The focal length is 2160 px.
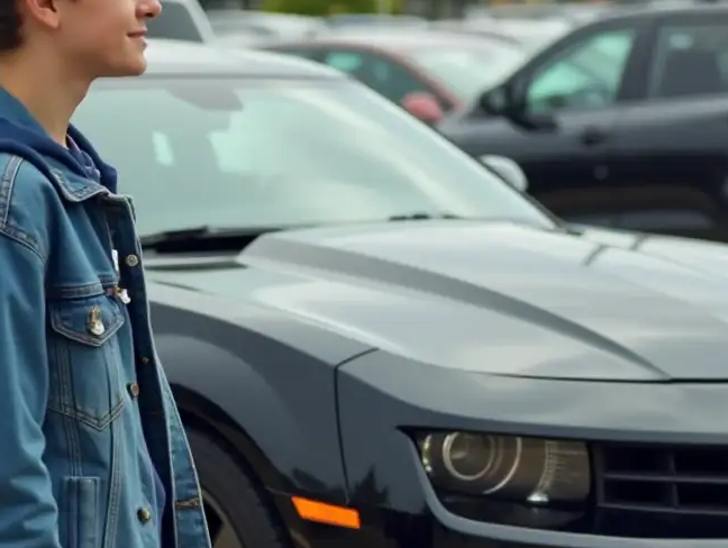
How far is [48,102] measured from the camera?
8.31ft

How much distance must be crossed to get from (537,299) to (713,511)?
71cm

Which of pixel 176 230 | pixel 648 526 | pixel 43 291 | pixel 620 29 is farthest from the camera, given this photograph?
pixel 620 29

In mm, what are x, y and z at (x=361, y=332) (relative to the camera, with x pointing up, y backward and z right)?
(-115, -4207, -5)

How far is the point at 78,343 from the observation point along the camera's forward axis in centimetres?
243

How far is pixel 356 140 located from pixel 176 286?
1.24m

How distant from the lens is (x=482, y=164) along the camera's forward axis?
6.02 meters

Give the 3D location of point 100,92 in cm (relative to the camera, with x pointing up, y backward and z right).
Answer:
(45, -536, -65)

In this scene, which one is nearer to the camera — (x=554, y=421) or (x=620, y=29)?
(x=554, y=421)

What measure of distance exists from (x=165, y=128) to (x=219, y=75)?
15.2 inches

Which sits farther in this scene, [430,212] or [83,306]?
[430,212]

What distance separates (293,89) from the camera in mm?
5811

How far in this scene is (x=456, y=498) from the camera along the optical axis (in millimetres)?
3926

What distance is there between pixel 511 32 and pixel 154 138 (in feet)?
61.8

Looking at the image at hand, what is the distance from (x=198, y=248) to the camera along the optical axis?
496 centimetres

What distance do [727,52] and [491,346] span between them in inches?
299

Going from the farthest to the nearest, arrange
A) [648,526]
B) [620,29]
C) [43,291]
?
[620,29] → [648,526] → [43,291]

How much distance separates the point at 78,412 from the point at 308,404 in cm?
165

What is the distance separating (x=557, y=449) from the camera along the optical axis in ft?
13.0

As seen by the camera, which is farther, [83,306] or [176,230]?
[176,230]

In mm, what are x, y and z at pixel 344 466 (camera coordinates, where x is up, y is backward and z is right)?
(-353, -3968, -36)

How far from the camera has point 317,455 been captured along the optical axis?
400 centimetres

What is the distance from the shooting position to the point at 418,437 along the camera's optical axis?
3967 mm
